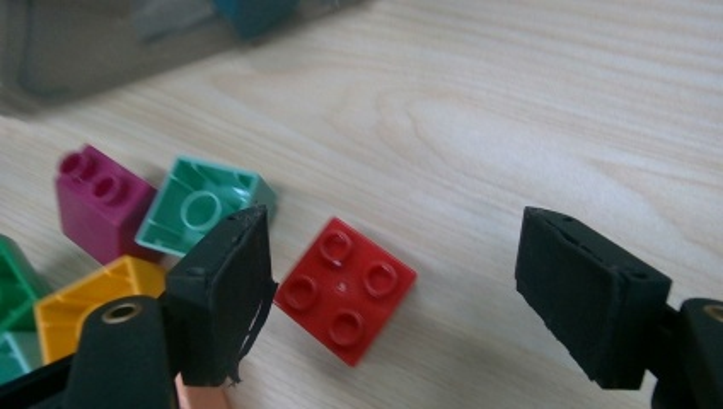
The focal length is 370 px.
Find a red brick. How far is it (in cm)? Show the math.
Position in the image: (345, 288)
Edges: (311, 335), (376, 245)
Apparent size = sqrt((376 - 311)^2 + (335 - 245)^2) = 111 px
Actual size: about 3.2 cm
Distance = focal length * actual size / apparent size = 370 * 3.2 / 111 = 10.7 cm
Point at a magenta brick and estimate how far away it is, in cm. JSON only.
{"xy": [91, 200], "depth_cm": 11.5}
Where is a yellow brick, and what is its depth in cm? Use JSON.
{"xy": [72, 309], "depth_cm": 11.7}
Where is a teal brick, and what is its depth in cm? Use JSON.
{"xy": [200, 207], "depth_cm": 12.3}
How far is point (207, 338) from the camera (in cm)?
6.4
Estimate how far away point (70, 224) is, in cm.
12.5
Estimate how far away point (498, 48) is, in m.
0.152
